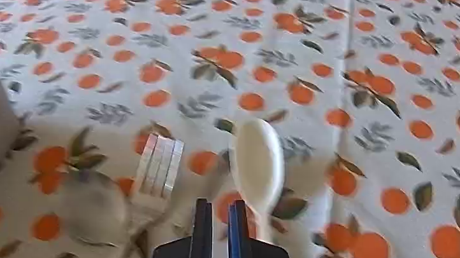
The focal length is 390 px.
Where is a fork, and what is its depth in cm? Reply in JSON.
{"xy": [159, 159], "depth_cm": 27.0}
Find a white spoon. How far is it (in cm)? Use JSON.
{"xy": [258, 165], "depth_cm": 25.6}
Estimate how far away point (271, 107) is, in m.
0.306
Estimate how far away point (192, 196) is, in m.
0.246
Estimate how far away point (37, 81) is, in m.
0.342
